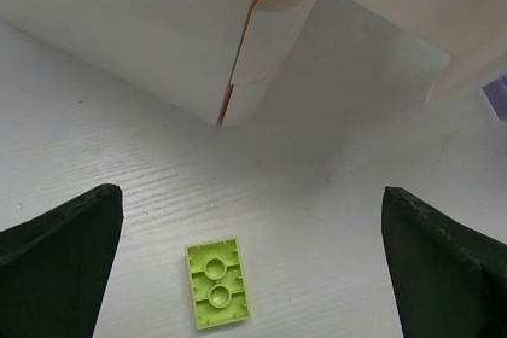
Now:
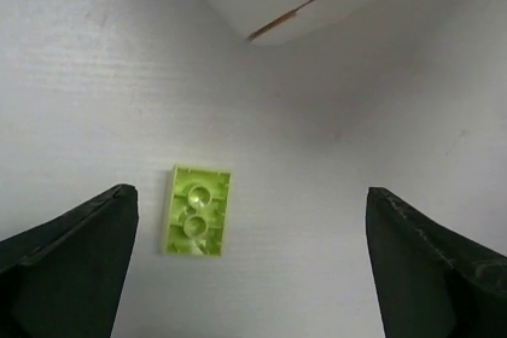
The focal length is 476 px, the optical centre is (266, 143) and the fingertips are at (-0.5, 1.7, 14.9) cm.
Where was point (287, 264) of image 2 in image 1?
[320, 311]
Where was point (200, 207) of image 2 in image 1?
[219, 277]
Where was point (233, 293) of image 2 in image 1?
out of view
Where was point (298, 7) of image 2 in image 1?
[230, 78]
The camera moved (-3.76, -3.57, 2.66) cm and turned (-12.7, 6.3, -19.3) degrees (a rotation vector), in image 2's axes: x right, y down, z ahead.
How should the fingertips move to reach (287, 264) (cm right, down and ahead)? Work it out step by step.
In image 1: (320, 311)
Lens distortion: small
Corrected for the turn = (320, 311) rotated by (12.7, -6.3, 19.3) degrees = (228, 200)
Disparity in y = 200 − 264 = -64 px
Pixels from centre = 200 − 143 = 57 px
Depth = (focal length × move down − pixels from centre × move ahead) / disparity = (476 × (-3.57) − 57 × 2.66) / (-64) = (-1699.32 − 151.62) / (-64) = -1850.94 / (-64) = 28.9 cm
Right of the camera = (x − centre x) × depth / focal length = (287 − 266) × 28.9 / 476 = 1.3 cm
Down from the camera = (y − centre y) × depth / focal length = (264 − 143) × 28.9 / 476 = 7.3 cm
Offset = (right, down, depth) − fingertips = (1.3, 7.3, 28.9) − (-0.5, 1.7, 14.9) = (1.8, 5.6, 14.0) cm
If I closed now, would that point be between the fingertips? no
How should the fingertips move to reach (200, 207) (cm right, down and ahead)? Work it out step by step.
In image 1: (219, 277)
Lens distortion: small
Corrected for the turn = (219, 277) rotated by (12.7, -6.3, 19.3) degrees = (144, 140)
Disparity in y = 140 − 207 = -67 px
Pixels from centre = 140 − 143 = -3 px
Depth = (focal length × move down − pixels from centre × move ahead) / disparity = (476 × (-3.57) − (-3) × 2.66) / (-67) = (-1699.32 − (-7.98)) / (-67) = -1691.34 / (-67) = 25.2 cm
Right of the camera = (x − centre x) × depth / focal length = (200 − 266) × 25.2 / 476 = -3.5 cm
Down from the camera = (y − centre y) × depth / focal length = (207 − 143) × 25.2 / 476 = 3.4 cm
Offset = (right, down, depth) − fingertips = (-3.5, 3.4, 25.2) − (-0.5, 1.7, 14.9) = (-3.0, 1.7, 10.3) cm
If I closed now, would that point be between the fingertips? no
